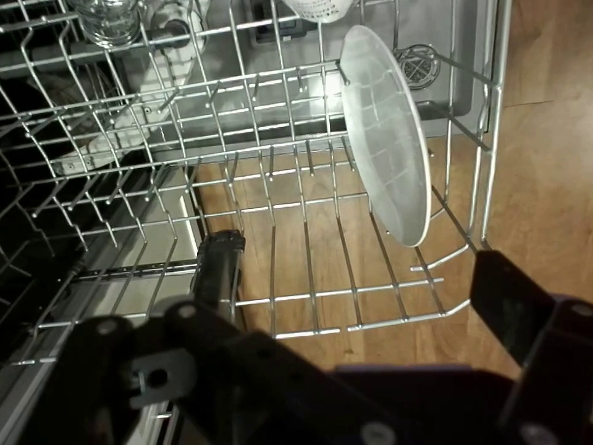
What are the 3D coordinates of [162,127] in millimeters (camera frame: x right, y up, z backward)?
(-161, 115, -535)

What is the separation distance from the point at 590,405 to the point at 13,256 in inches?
24.41

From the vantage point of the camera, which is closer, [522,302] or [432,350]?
[522,302]

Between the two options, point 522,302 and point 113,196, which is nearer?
point 522,302

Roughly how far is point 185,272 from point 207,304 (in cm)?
43.5

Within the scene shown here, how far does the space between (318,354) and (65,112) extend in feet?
4.051

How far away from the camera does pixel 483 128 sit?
398 millimetres

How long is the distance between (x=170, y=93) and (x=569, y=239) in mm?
1170

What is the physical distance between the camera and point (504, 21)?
0.322 metres

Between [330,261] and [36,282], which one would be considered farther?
[330,261]

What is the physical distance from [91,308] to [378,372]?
0.495 m

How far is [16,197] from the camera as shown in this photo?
522mm

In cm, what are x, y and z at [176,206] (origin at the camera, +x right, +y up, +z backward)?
(-26.9, 3.7, -100.4)

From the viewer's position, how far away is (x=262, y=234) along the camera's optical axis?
1.307 m

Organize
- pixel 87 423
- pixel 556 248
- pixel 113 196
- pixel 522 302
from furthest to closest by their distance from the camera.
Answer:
pixel 556 248 → pixel 113 196 → pixel 522 302 → pixel 87 423

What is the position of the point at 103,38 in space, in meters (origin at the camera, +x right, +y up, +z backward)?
(-0.188, 0.179, -0.430)

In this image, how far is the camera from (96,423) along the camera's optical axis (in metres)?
0.078

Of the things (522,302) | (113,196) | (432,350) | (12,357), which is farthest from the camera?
(432,350)

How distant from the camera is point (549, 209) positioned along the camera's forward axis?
1.216m

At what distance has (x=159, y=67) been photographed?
497mm

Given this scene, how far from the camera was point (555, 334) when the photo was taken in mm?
101

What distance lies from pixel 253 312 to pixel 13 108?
1.050 meters

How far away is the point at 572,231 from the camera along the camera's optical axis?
1.250 m
